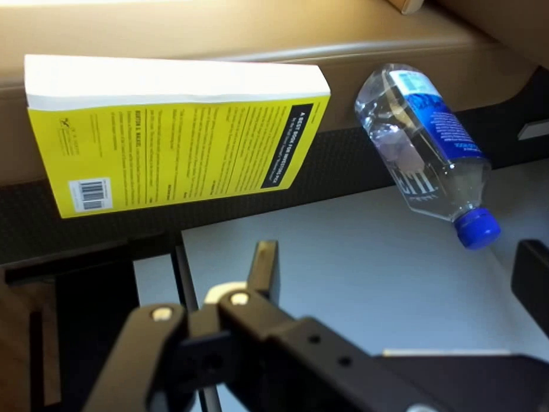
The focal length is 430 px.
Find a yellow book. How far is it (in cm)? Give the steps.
Location: (164, 132)
Edges: (35, 135), (309, 145)
Apparent size = √((309 - 35)² + (145 - 135)²) = 274 px
True size ≈ 20.5 cm
Depth = focal length × true size / apparent size = 430 × 20.5 / 274 = 32.2 cm
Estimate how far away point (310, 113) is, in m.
0.354
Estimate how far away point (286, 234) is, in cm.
164.3
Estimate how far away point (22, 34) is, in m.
0.319
